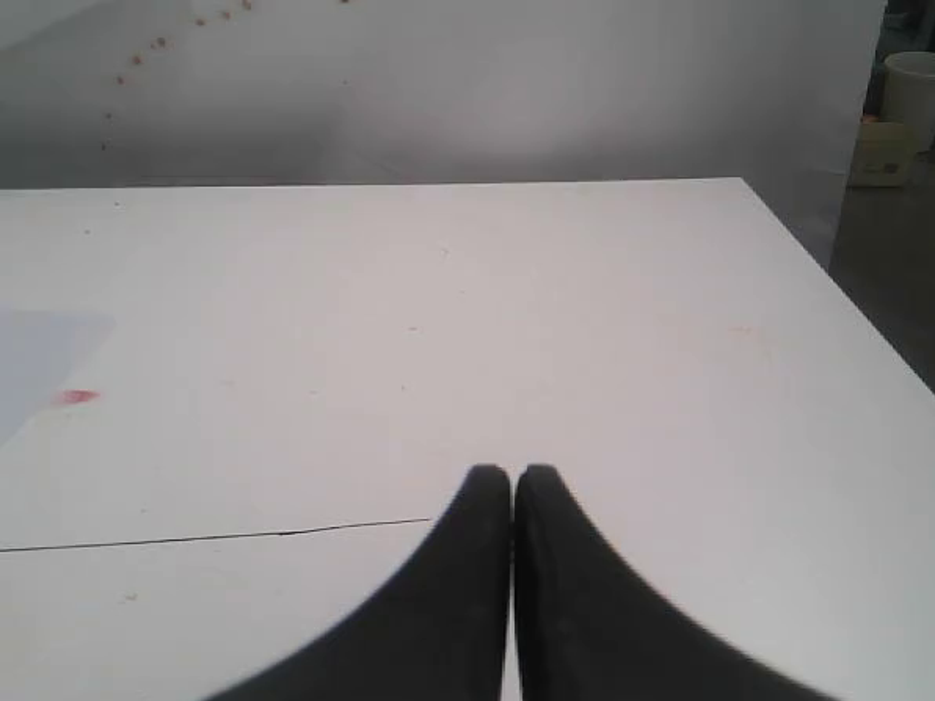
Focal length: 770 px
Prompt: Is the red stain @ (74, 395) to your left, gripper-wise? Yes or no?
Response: Yes

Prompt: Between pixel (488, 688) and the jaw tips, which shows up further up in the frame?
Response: The jaw tips

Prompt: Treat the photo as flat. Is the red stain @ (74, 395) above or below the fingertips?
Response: Above

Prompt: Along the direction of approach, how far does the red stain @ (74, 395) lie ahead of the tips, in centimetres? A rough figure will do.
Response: 29cm

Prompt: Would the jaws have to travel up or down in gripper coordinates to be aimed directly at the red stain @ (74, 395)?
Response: Down

